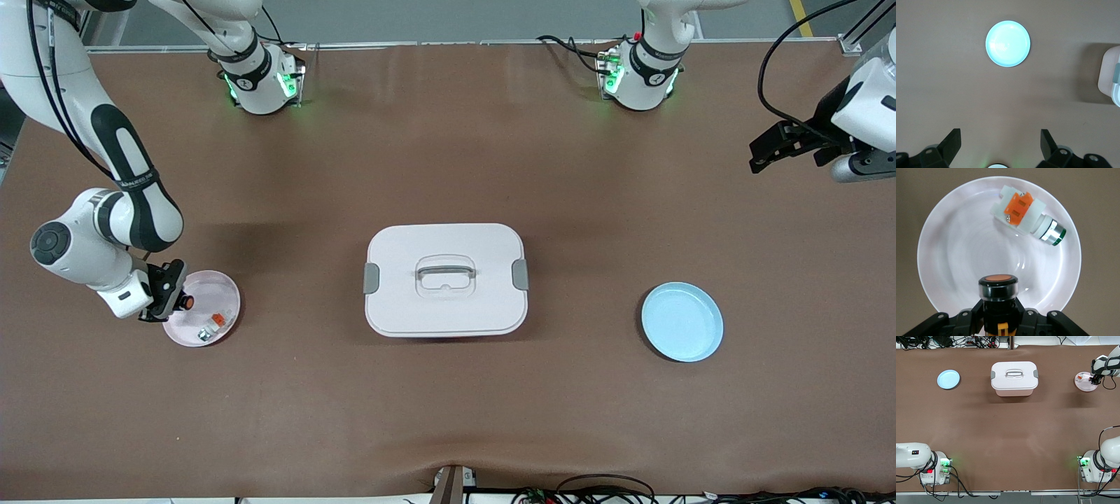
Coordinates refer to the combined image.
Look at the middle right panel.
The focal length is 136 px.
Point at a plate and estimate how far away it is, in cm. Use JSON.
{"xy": [941, 255], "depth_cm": 16.4}
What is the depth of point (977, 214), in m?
0.163
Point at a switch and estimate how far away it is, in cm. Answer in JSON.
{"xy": [998, 289], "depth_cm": 10.6}
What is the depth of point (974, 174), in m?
0.161
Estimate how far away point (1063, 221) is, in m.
0.154
